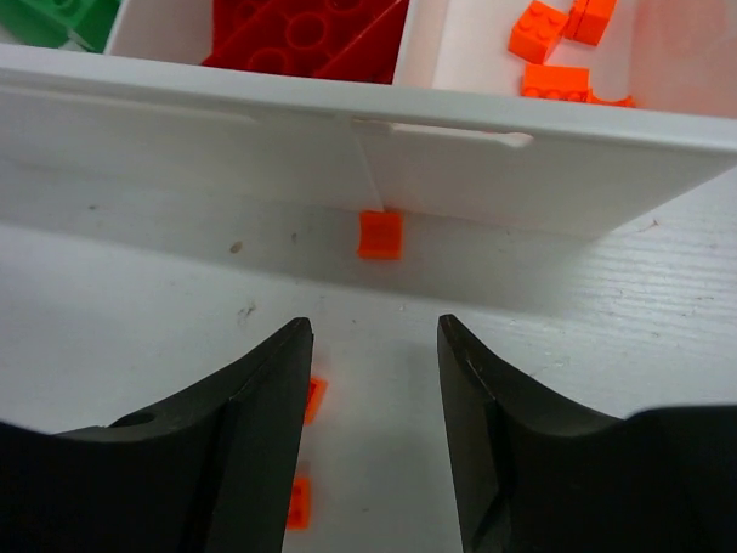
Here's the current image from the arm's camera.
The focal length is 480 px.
Is the small orange plastic brick at (x=538, y=30) still farther away than 60 mm along the line the tool tip is pointing?
=> Yes
Check whether the small orange plastic brick at (x=538, y=30) lies right of the TCP.
=> Yes
Which way is the green lego at (x=74, y=0) from the gripper, left or right? Reply in plain English.
=> Left, judging by the image.
